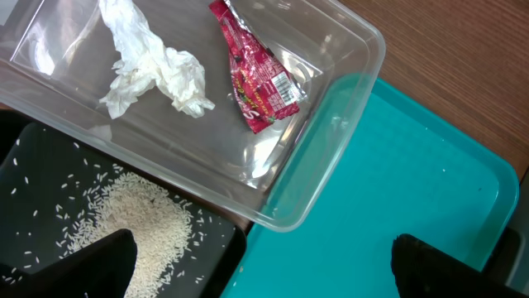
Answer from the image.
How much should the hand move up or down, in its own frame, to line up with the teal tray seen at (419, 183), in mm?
121 millimetres down
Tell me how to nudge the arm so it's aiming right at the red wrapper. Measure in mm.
3 millimetres to the right, 0 millimetres up
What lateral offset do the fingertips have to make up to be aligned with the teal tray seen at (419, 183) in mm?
203 millimetres to the right
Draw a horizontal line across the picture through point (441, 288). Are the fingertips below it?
no
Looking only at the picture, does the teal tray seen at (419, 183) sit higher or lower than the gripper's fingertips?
higher
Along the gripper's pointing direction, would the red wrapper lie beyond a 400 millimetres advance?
no
